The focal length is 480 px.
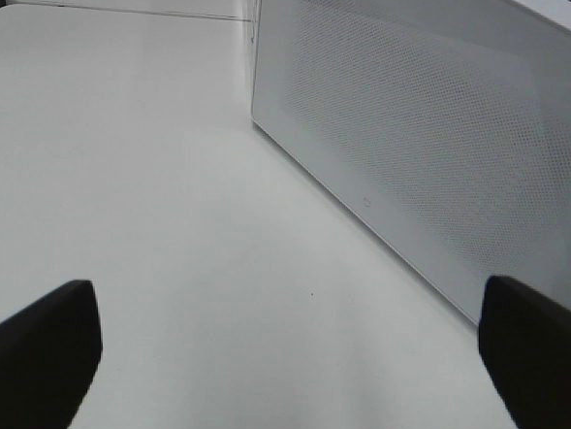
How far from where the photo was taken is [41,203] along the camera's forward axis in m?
0.452

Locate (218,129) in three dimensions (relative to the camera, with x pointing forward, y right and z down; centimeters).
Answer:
(53.7, -7.6, -9.6)

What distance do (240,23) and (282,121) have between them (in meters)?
0.261

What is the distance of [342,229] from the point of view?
463mm

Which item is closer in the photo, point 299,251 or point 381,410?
point 381,410

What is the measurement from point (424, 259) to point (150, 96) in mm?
361

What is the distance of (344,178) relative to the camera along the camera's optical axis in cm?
46.0

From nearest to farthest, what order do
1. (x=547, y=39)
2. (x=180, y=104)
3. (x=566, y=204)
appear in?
(x=547, y=39) → (x=566, y=204) → (x=180, y=104)

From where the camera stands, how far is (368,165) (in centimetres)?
42.1

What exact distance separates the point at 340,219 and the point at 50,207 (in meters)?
0.273

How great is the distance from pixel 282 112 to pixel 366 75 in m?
0.134

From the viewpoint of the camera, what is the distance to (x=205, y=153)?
1.677 feet

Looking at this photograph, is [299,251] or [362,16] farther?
[299,251]

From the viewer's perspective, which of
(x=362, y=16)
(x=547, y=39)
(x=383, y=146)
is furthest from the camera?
(x=383, y=146)

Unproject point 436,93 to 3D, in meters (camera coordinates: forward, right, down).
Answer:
(0.330, 0.105, -0.084)

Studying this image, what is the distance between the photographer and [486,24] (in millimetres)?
280

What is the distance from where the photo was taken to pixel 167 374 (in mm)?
365

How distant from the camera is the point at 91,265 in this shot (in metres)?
0.416

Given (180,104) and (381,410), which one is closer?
(381,410)

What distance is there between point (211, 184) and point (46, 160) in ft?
0.552

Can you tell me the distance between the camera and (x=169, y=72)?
1.952ft

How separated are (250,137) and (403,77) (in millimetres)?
227

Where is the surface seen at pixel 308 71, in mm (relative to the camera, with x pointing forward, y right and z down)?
(425, 21, -129)
